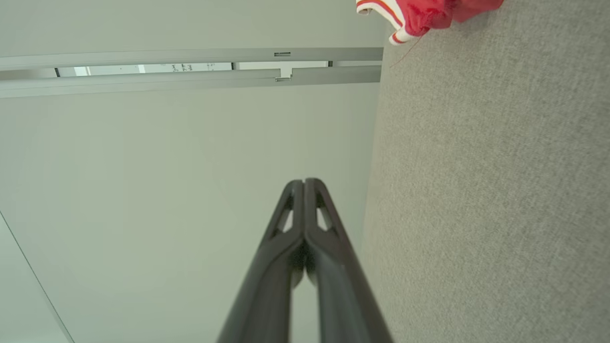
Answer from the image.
The estimated depth of the spot at [56, 341] from the camera is 107.9 cm.
The spot at [198, 133] sits 76.1 cm from the camera.
In camera coordinates, the spot at [461, 278] has a depth of 23.7 cm.
The distance from the camera to the spot at [475, 145] is 21.4 cm.
